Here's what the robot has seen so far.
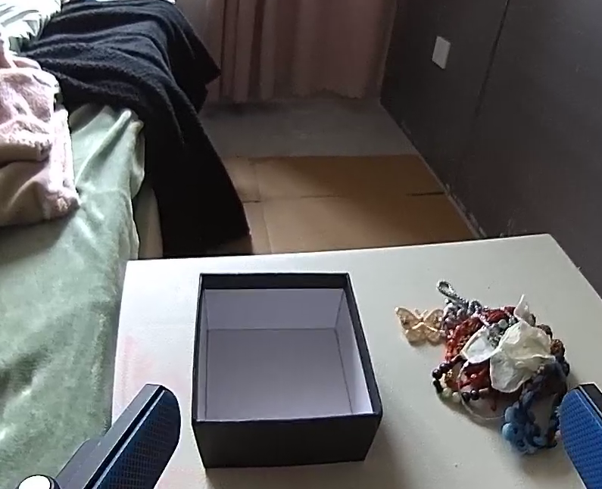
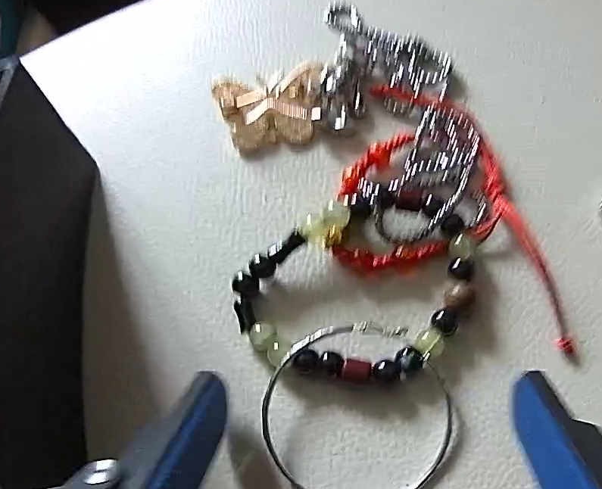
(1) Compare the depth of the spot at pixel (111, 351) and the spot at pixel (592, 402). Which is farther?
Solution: spot at pixel (111, 351)
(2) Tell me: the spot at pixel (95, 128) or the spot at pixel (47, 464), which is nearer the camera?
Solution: spot at pixel (47, 464)
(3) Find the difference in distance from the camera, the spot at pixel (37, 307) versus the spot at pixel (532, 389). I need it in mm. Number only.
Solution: 25
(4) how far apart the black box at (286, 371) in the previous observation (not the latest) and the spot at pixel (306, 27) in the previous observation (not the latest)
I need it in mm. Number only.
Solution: 1443
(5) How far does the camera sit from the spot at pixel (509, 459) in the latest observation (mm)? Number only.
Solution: 106
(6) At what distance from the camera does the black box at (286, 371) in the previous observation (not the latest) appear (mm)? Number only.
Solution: 319
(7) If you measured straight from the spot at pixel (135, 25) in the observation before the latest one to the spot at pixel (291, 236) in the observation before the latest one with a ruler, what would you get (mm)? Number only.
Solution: 639
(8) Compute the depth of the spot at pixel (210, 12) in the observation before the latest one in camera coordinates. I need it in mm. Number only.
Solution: 1376
